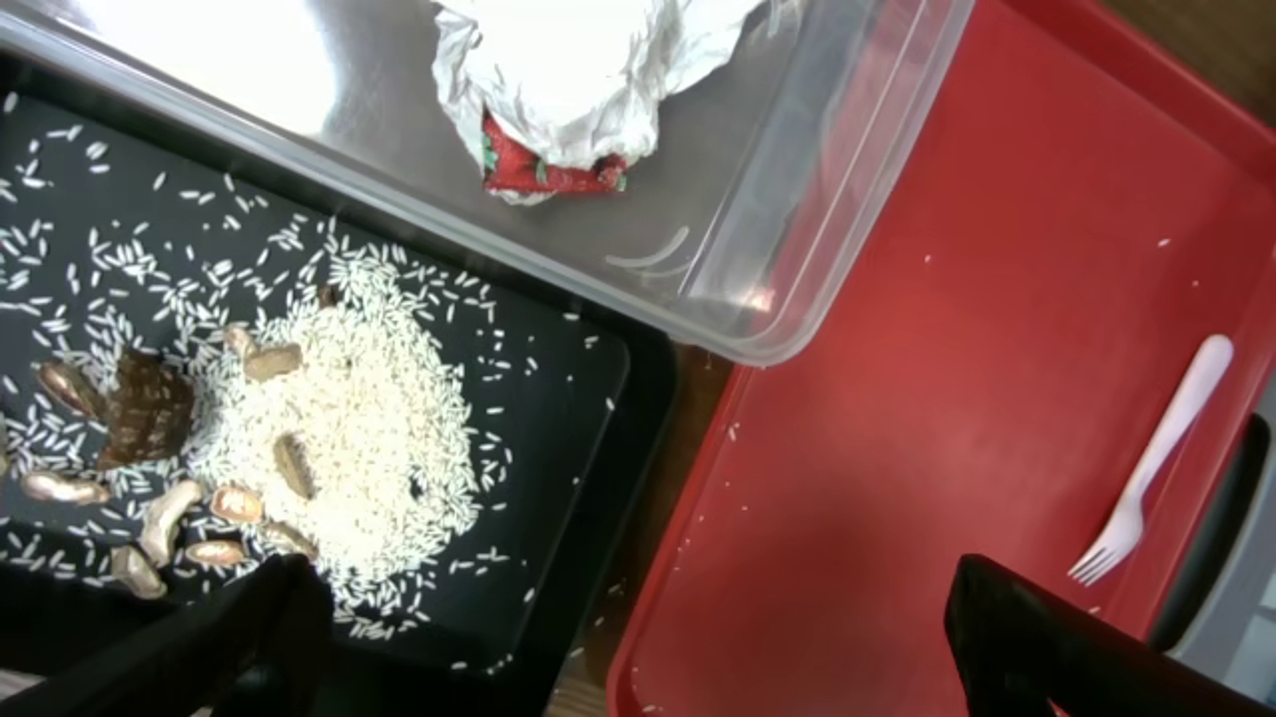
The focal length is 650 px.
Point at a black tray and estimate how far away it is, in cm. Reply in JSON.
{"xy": [583, 463], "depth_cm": 28.8}
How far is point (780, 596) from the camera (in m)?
0.319
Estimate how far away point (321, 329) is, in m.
0.252
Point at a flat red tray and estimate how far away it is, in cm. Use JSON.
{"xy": [898, 500], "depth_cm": 32.7}
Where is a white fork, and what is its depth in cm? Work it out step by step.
Pixel: (1157, 459)
Opposite edges: (1086, 585), (1230, 341)
Apparent size = √((1230 − 1086)² + (585 − 341)²) = 283 px
True size ≈ 15.9 cm
Depth = focal length × true size ÷ apparent size = 650 × 15.9 ÷ 283 = 36.5 cm
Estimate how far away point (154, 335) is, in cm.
23.9
